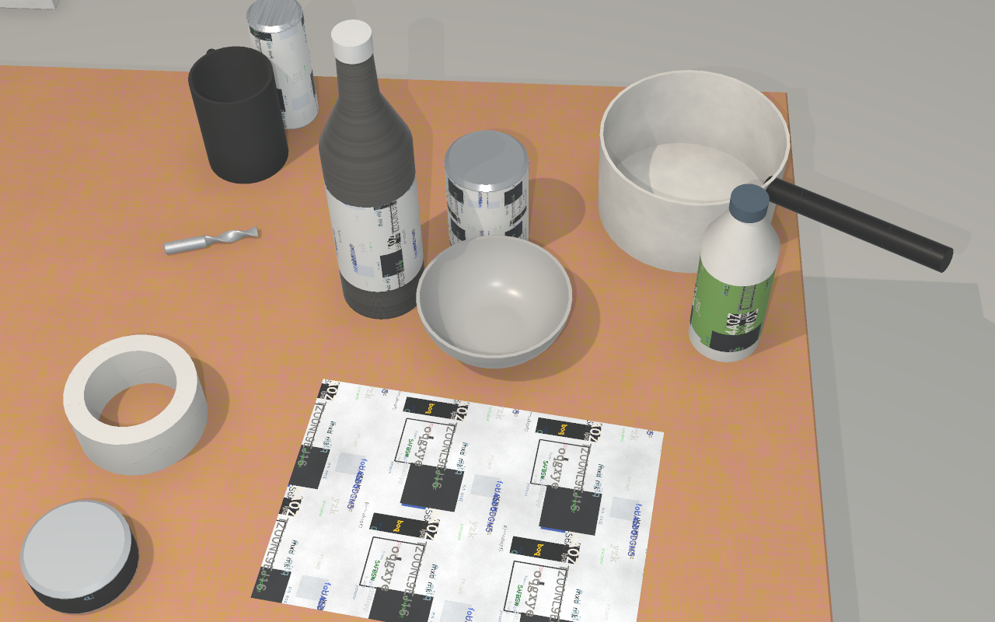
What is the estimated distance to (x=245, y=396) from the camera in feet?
3.898

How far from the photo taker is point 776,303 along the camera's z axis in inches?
48.84

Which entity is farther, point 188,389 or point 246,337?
point 246,337

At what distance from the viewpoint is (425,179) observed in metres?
1.339

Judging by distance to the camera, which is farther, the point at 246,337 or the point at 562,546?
the point at 246,337

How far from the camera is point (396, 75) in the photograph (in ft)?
8.077

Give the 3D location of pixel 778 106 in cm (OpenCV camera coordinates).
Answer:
(28.4, -20.6, 139.3)

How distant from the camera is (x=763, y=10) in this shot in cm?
255.3

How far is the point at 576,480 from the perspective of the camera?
1.132 meters

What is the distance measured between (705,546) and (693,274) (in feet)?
0.912

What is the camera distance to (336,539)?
110.3 cm

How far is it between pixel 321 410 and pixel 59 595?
10.27 inches

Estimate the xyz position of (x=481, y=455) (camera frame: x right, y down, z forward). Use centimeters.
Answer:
(-1.3, 12.0, 114.8)

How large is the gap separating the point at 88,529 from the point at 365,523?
216 millimetres

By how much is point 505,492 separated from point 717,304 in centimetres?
23.5

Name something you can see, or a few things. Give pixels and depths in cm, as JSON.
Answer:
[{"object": "pot", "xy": [703, 162], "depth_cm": 134.2}]

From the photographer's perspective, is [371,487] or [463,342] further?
[463,342]

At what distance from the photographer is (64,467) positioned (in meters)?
1.148
